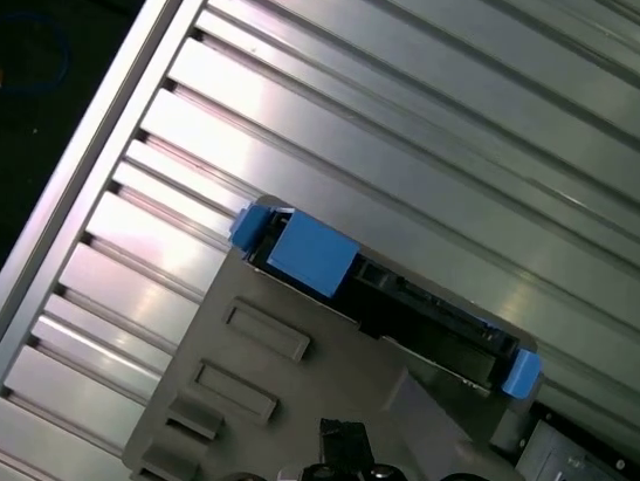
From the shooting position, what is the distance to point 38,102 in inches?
43.93

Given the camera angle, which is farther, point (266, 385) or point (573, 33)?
point (573, 33)

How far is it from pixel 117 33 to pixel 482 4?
3.472 feet

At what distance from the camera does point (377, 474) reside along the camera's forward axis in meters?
0.114

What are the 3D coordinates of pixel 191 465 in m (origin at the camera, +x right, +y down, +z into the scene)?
(-0.085, 0.149, 0.300)

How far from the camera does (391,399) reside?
0.309m

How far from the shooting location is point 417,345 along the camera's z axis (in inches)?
6.44

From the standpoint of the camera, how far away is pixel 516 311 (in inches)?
12.68

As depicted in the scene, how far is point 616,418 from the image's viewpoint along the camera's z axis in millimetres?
324

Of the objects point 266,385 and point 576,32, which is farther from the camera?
point 576,32

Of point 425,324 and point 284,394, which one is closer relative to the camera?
point 425,324

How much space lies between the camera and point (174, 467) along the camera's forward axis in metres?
0.289

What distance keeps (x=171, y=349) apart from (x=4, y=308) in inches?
4.62

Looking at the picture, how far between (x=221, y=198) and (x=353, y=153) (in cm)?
9.6

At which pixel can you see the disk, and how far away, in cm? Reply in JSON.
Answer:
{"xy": [408, 308], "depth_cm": 16.4}

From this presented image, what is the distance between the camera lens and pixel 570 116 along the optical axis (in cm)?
32.7

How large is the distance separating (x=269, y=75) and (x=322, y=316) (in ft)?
0.554

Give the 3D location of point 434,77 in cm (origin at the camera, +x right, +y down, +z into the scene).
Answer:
(7.9, -11.3, 32.4)
